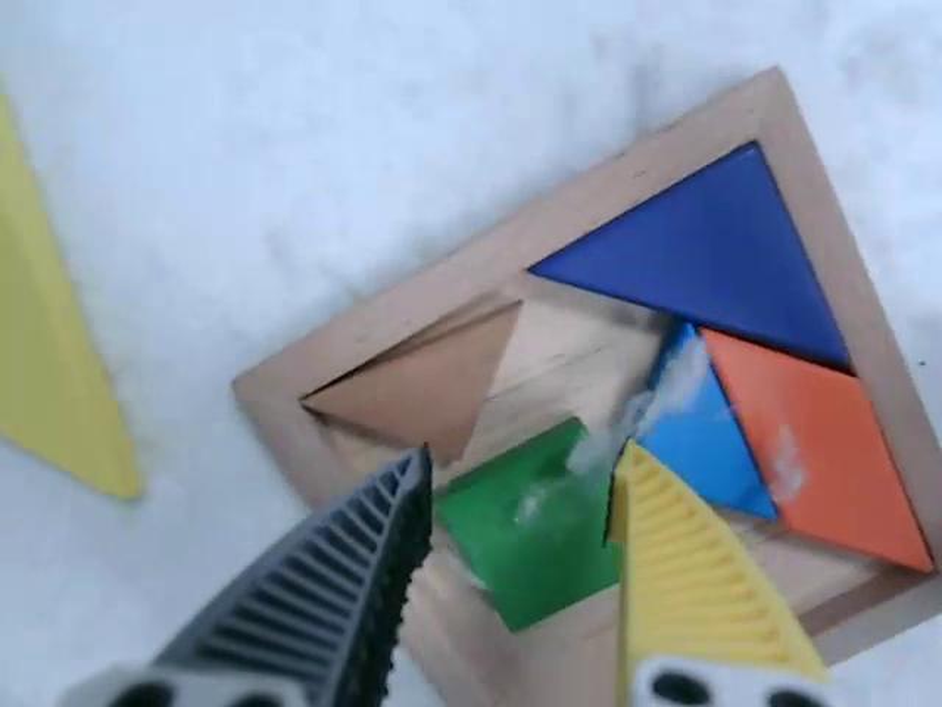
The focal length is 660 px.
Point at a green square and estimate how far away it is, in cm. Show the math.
Position in the image: (523, 532)
Opposite edges: (502, 454), (576, 601)
Size in pixels = √((576 − 502)² + (601 − 454)²) = 165 px
True size ≈ 3.5 cm
Depth = focal length × true size ÷ size in pixels = 660 × 3.5 ÷ 165 = 14.0 cm
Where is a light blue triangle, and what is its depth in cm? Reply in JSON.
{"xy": [699, 433], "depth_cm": 13.5}
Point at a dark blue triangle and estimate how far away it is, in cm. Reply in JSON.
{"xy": [707, 251], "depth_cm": 12.7}
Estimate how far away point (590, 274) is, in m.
0.128
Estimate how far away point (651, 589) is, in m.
0.093
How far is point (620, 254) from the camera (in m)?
0.127
